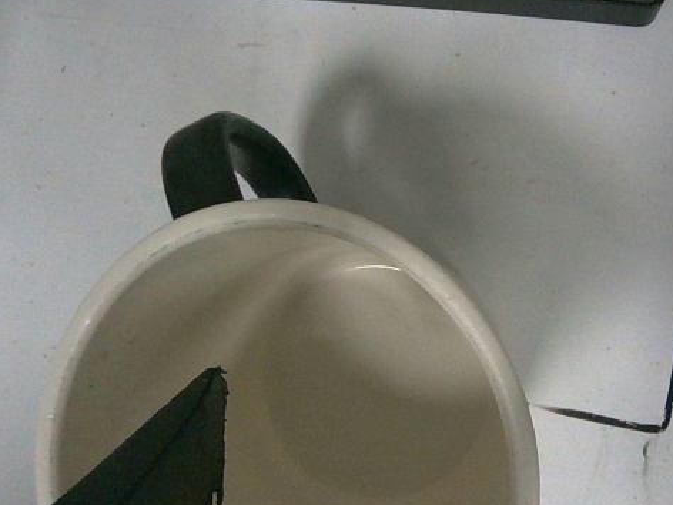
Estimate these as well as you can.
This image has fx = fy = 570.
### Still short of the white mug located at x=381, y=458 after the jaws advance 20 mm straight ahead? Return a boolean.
True

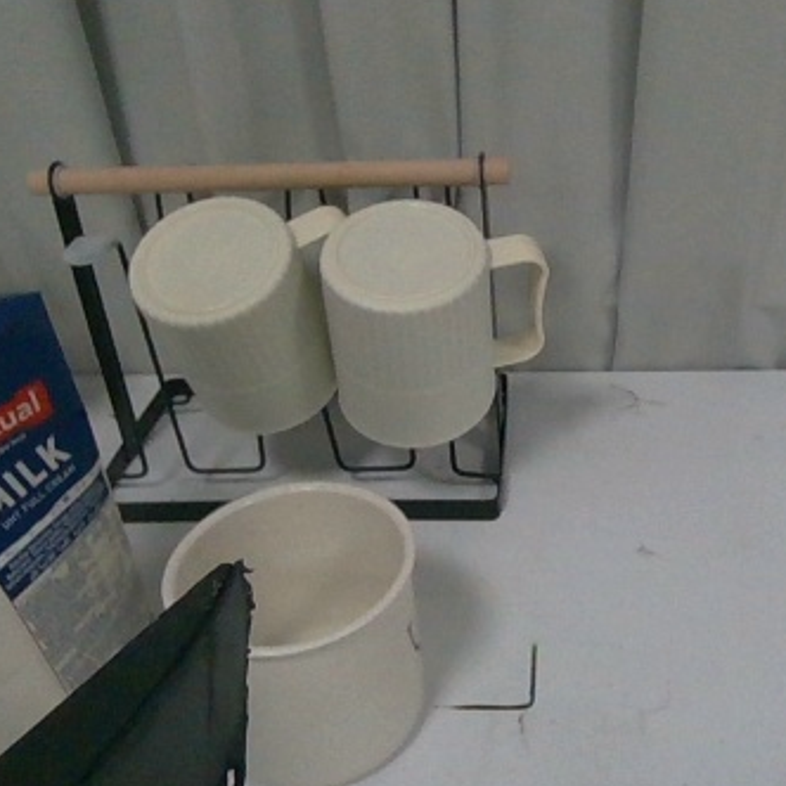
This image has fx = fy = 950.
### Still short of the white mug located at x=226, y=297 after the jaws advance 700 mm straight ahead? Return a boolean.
False

